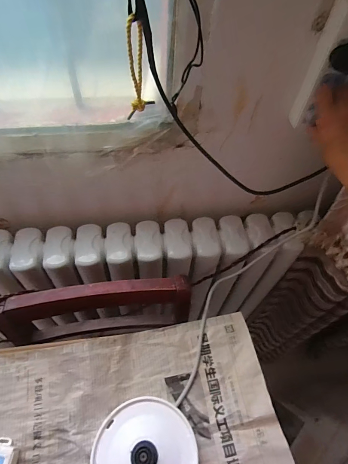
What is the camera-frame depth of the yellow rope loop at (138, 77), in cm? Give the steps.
Opposite edges: (131, 13), (133, 114)
Physical size across the line of sight: about 12.7 cm
Apparent size = sqrt((133 - 131)^2 + (114 - 13)^2) = 101 px
Focal length: about 300 px
Distance = focal length * physical size / apparent size = 300 * 12.7 / 101 = 37.7 cm
